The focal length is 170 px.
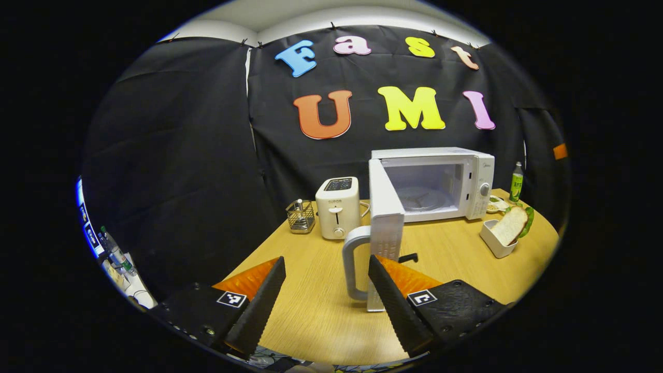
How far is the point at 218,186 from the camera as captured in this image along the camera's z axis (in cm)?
63.8

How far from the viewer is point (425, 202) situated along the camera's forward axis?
507 millimetres

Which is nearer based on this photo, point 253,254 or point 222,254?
point 253,254

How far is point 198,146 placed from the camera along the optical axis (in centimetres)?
53.5

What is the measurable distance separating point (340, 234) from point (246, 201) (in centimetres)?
55.6

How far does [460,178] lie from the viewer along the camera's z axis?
391mm

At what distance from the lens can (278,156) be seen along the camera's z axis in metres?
0.811

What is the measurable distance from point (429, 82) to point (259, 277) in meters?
1.082

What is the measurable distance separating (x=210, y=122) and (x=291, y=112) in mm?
419

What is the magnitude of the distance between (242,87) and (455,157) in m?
1.051

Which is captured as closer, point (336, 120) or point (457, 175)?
point (457, 175)

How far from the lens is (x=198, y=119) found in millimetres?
508

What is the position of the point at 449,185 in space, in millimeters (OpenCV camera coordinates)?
(419, -14, 474)

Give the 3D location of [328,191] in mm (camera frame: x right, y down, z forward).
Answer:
(-6, 7, 452)

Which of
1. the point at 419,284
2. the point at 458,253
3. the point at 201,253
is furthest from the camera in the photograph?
the point at 201,253

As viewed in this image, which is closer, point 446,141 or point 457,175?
point 457,175

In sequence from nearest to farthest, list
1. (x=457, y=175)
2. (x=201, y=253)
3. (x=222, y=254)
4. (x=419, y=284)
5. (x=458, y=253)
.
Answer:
1. (x=419, y=284)
2. (x=458, y=253)
3. (x=457, y=175)
4. (x=201, y=253)
5. (x=222, y=254)

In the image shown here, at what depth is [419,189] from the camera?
579mm

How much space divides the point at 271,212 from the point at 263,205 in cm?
7.0

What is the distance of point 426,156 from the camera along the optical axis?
382 mm

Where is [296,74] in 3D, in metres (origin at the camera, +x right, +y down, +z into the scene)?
(-0.186, -0.713, 0.688)

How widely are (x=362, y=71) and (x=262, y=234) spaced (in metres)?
1.156

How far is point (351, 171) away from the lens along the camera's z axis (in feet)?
2.611
